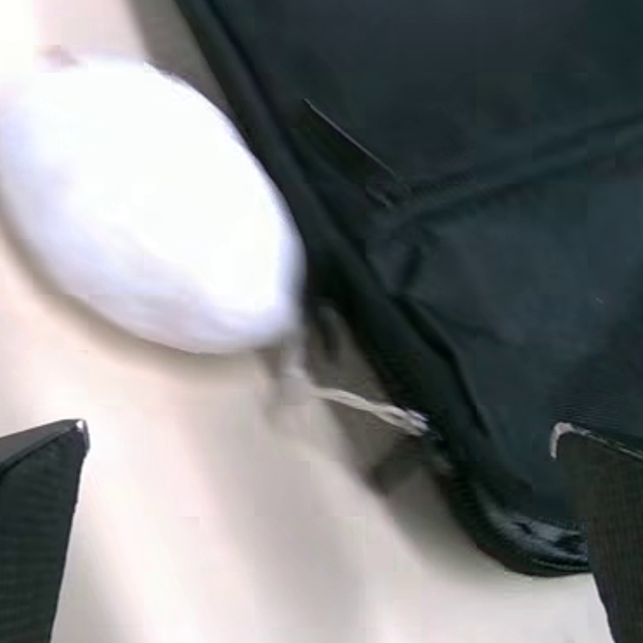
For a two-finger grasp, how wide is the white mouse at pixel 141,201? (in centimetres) 5.9 cm
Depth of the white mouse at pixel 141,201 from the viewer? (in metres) 0.165 m
